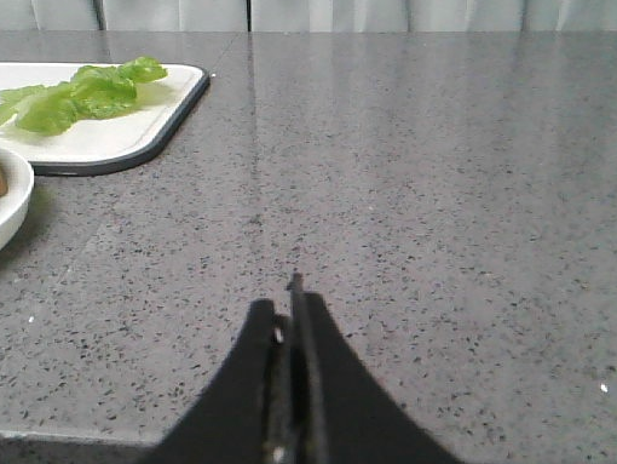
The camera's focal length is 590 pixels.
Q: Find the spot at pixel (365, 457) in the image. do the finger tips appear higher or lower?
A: higher
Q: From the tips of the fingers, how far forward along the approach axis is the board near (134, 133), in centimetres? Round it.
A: 32
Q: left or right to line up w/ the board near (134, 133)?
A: left
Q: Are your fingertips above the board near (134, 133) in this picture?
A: no
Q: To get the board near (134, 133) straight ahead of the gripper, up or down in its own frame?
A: down
